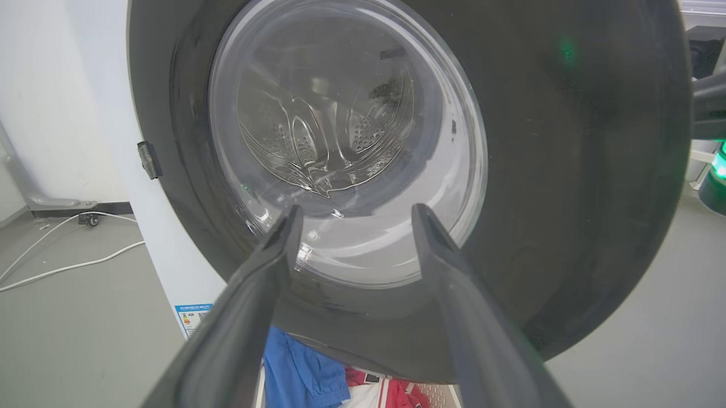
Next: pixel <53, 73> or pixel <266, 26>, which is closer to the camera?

Pixel <266, 26>.

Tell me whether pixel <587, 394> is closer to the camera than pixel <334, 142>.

Nope.

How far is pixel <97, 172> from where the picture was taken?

90.6 cm.

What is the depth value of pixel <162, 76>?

30.9 cm.

